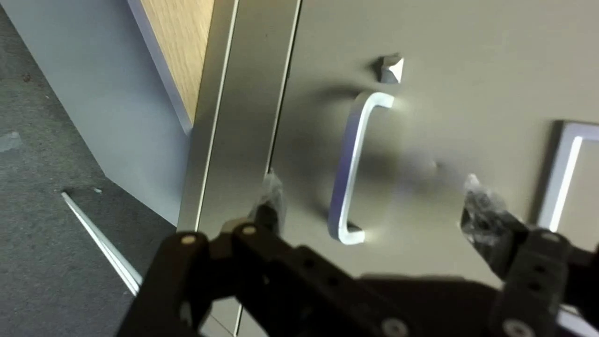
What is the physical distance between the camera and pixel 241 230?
0.12 m

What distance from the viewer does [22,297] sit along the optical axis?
101.1 centimetres

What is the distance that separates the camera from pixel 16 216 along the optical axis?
95.7cm

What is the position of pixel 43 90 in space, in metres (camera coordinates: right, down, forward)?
(-0.702, -0.212, 0.933)

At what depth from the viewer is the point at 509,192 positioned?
0.16 metres

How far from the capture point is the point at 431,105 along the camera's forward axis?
190 millimetres

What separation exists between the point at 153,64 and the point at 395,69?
280 mm

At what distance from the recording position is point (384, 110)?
0.21 m

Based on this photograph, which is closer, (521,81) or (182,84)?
(521,81)

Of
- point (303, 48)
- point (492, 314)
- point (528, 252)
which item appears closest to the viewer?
point (492, 314)

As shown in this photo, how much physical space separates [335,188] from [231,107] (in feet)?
0.52

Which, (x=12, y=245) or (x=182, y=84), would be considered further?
(x=12, y=245)

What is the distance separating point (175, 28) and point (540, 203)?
0.32 metres

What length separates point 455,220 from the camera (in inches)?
7.11

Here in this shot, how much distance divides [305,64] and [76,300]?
124.2cm

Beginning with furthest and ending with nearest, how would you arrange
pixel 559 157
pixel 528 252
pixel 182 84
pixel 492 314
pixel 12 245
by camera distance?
pixel 12 245
pixel 182 84
pixel 559 157
pixel 528 252
pixel 492 314

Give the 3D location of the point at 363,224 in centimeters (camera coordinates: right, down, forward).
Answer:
(3.9, 3.5, 21.7)

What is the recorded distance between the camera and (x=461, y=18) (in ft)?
0.58

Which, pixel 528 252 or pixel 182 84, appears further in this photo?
pixel 182 84

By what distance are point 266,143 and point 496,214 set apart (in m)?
0.19

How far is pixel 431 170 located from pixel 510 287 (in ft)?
0.36

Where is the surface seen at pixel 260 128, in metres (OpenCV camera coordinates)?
(-0.035, -0.034, 0.289)

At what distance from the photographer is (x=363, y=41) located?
220 millimetres
